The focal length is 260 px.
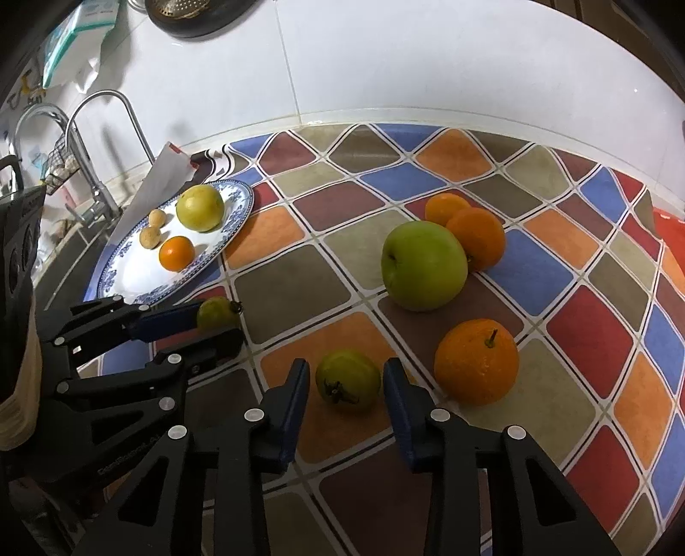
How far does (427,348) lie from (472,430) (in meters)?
0.068

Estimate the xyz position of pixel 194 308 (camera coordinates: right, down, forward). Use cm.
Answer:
(-9.6, 0.9, 14.7)

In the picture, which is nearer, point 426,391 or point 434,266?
point 426,391

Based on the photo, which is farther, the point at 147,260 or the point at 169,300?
the point at 147,260

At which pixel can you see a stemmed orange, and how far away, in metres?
(475, 368), 0.096 metres

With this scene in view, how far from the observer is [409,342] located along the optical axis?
0.459 ft

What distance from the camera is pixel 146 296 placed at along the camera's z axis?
0.182 meters

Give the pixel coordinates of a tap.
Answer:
(87, 165)

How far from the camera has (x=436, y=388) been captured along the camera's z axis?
121 mm

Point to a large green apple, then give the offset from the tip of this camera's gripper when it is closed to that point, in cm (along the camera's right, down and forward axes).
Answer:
(423, 265), offset (3.6, -5.0, -0.6)

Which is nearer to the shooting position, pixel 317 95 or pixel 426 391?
pixel 426 391

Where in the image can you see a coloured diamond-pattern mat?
(578, 334)

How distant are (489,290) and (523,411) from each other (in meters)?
0.080

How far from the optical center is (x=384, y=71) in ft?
0.753

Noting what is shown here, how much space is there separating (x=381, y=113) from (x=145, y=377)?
1.148 ft

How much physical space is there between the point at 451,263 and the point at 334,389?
0.081 meters

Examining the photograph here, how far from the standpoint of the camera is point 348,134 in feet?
0.919

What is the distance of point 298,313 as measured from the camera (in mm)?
162

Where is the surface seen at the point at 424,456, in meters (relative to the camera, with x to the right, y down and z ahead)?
(0.022, 0.047, 0.063)

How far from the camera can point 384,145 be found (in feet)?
0.906

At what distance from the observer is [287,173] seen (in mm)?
299
